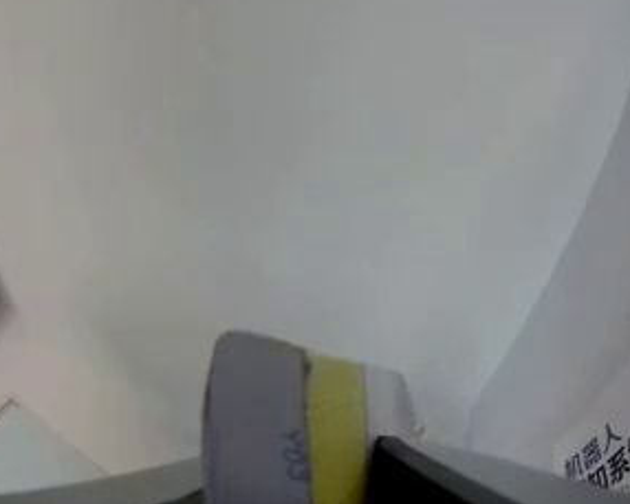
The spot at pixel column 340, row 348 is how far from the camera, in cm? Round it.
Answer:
Approximately 50 cm.
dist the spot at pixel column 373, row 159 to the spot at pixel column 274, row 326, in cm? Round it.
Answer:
Approximately 31 cm.
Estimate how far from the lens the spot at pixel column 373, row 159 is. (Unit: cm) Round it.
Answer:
37 cm from the camera.
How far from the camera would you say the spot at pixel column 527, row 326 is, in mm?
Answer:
368 mm.
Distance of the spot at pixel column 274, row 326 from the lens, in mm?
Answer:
It's about 534 mm away.
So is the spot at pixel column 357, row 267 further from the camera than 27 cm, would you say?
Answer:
Yes.
